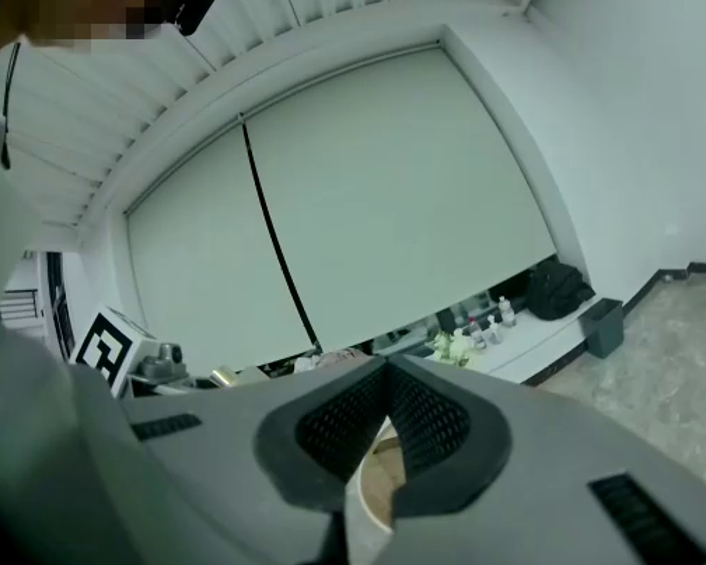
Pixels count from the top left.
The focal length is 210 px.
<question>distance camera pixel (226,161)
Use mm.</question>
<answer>1405 mm</answer>
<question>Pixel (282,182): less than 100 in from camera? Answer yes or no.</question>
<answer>yes</answer>
